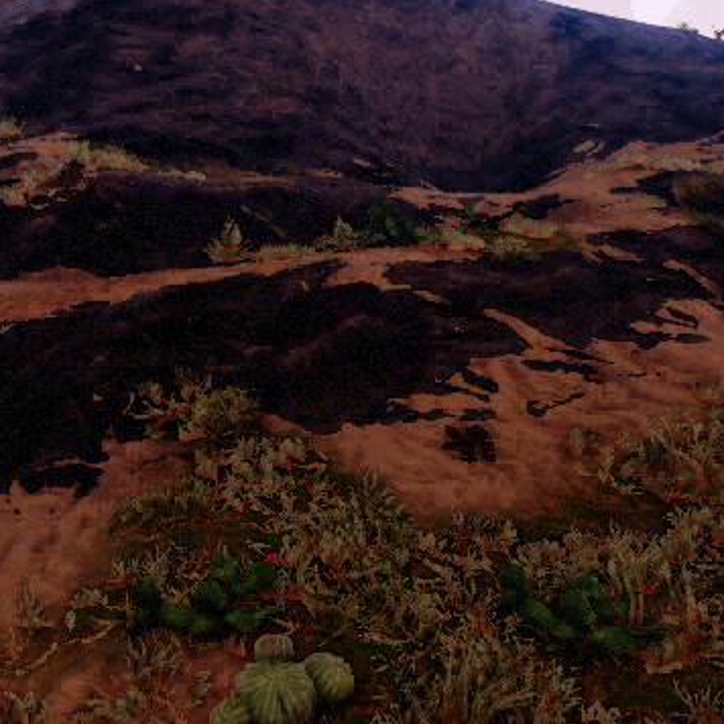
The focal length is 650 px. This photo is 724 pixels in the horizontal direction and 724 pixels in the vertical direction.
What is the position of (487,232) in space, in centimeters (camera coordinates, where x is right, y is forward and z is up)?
(165, 929, 174)

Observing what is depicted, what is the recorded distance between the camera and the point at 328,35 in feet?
50.8

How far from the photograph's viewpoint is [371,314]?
21.1 feet

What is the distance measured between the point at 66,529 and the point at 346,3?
1561 centimetres

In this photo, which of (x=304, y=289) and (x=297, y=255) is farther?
(x=297, y=255)

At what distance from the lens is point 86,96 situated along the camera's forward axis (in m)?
11.9

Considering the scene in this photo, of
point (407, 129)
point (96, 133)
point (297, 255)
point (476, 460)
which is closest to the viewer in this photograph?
point (476, 460)

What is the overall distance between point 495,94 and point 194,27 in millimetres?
7537

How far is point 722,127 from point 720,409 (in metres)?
12.7

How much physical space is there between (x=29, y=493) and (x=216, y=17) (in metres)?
12.9

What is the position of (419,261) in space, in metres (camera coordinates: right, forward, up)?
(0.59, 7.34, 1.08)

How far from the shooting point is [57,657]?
9.92 ft

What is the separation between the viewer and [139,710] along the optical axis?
8.69 feet

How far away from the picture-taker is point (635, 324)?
7300 millimetres

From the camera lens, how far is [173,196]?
28.0 feet

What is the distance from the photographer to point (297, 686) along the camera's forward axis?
255 cm

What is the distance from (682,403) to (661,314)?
193cm

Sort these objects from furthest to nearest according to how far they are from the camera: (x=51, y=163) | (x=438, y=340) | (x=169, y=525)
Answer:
1. (x=51, y=163)
2. (x=438, y=340)
3. (x=169, y=525)

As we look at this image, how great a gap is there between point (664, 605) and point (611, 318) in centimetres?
460

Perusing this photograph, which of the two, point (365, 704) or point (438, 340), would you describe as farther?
point (438, 340)

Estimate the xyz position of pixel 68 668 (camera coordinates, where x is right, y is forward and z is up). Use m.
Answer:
(-1.43, 2.94, -1.49)

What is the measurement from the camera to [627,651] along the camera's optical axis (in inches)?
119

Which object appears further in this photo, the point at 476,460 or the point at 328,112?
the point at 328,112
